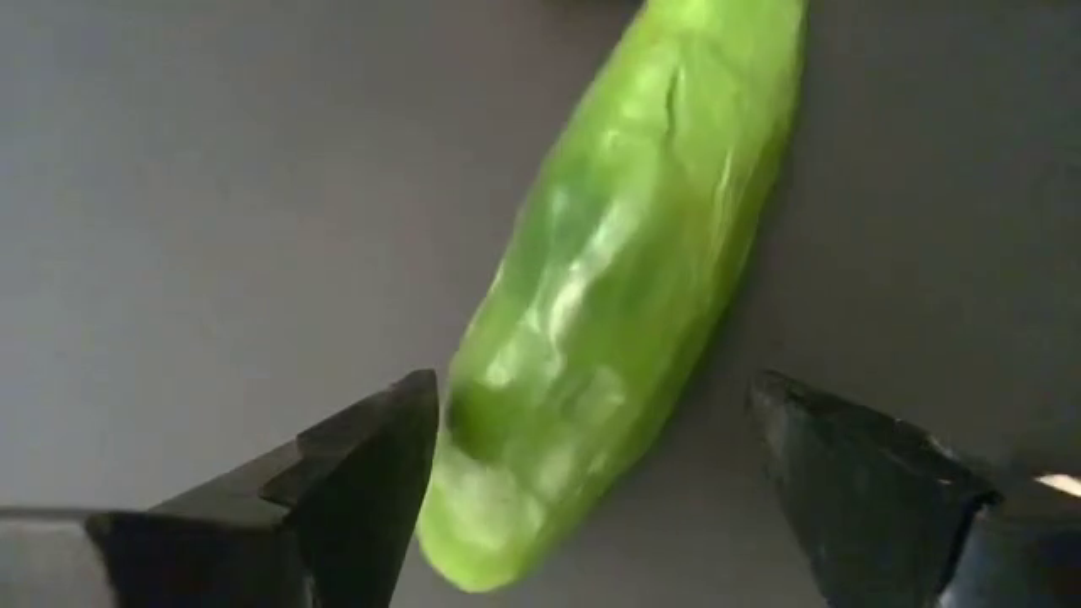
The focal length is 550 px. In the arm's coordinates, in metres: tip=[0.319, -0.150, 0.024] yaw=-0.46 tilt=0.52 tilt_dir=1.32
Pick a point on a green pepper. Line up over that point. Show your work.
Green pepper: at (617, 277)
Where the gripper would land: (595, 404)
Error right in the image: about 0.005 m
Error up in the image: about 0.024 m
Image right, in the arm's axes = (cos(yaw), sin(yaw)) = (cos(-0.46), sin(-0.46)) = (0.896, -0.444)
Image up, in the arm's axes = (-sin(yaw), cos(yaw)) = (0.444, 0.896)
Move = error right * image right + error up * image up = 0.005 * (0.896, -0.444) + 0.024 * (0.444, 0.896) = (0.015, 0.019) m
Goal = tip + move = (0.319, -0.150) + (0.015, 0.019) = (0.334, -0.131) m
Length of the move = sqrt(0.015^2 + 0.019^2) = 0.024 m
Lined up already (within 0.02 m)? 0.024 >= 0.02, so no
